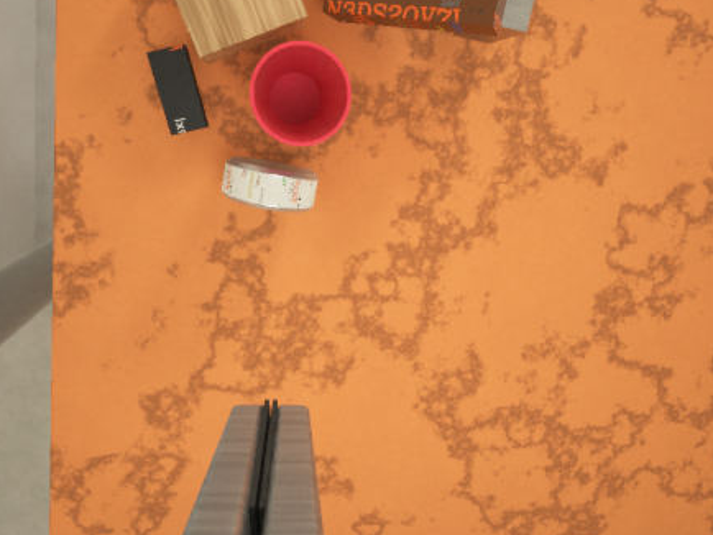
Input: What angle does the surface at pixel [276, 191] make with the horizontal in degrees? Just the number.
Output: 7
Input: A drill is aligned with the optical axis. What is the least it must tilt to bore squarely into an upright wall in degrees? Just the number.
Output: 71
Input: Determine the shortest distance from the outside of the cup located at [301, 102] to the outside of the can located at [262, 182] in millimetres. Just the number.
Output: 27
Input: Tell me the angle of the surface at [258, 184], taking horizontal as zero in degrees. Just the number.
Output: 14
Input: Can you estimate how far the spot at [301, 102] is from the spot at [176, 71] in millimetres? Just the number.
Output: 117
